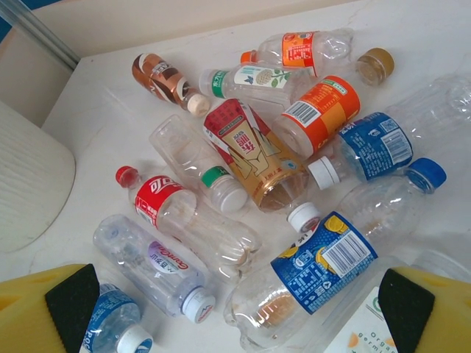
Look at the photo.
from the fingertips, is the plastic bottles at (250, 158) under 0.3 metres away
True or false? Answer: True
